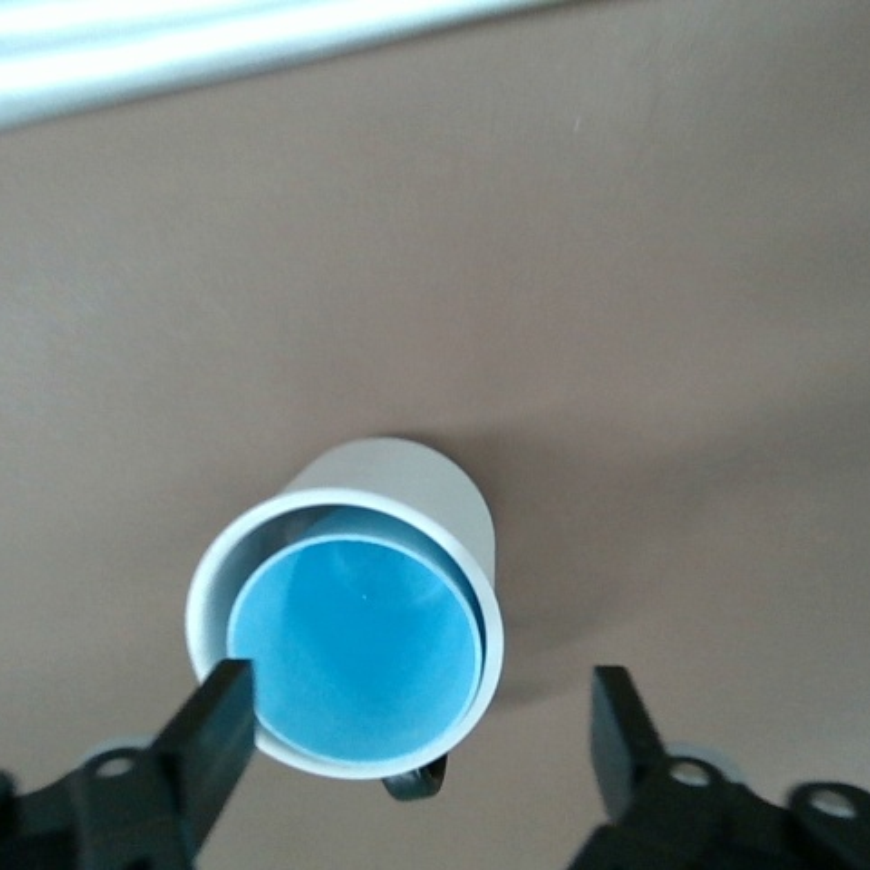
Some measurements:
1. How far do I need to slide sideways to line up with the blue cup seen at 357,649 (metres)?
0.029m to the left
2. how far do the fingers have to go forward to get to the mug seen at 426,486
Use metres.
0.059m
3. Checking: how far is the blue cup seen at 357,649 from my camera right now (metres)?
0.248m
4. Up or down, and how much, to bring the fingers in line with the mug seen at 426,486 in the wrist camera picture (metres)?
0.044m up
